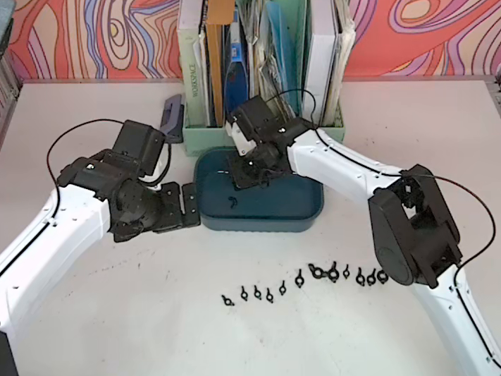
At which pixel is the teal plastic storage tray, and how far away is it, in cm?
(280, 201), 101.3 cm
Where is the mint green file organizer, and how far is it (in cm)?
(239, 42), 98.2 cm
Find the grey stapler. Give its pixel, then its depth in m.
(172, 127), 1.078 m
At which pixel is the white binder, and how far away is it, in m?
(319, 58), 0.971 m
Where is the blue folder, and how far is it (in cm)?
(237, 80), 97.8 cm
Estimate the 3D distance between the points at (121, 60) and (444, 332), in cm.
88.2
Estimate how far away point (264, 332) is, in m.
0.864
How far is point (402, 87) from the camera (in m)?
1.238
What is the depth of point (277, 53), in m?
0.933
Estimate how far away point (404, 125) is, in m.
1.146
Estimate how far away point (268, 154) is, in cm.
79.5
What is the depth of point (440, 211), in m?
0.643
